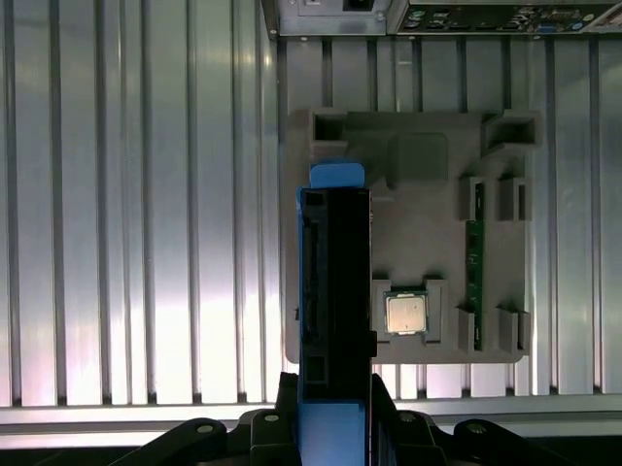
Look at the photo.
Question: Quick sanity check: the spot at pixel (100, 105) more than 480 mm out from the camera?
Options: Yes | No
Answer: No

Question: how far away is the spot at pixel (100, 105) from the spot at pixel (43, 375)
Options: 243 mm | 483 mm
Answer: 243 mm

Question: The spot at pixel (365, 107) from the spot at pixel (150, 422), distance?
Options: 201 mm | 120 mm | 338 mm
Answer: 338 mm

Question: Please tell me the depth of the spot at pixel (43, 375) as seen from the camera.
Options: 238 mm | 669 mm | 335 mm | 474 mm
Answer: 335 mm

